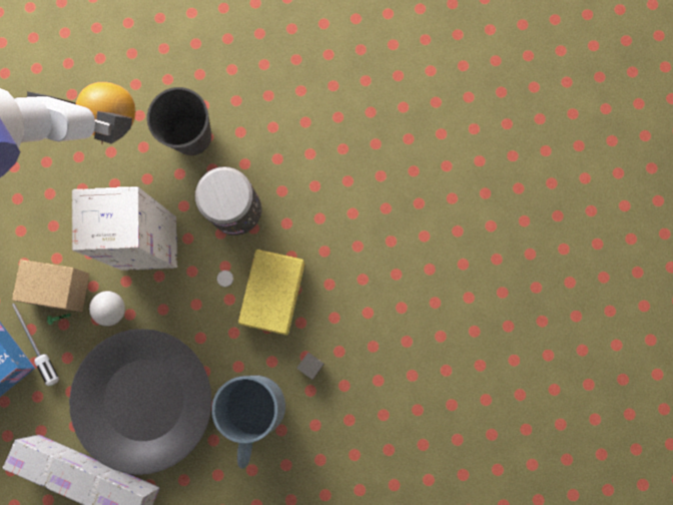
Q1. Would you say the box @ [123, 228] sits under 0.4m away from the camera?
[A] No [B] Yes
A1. A

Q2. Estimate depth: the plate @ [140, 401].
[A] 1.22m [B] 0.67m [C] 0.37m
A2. A

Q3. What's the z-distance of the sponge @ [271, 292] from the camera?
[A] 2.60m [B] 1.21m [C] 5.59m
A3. B

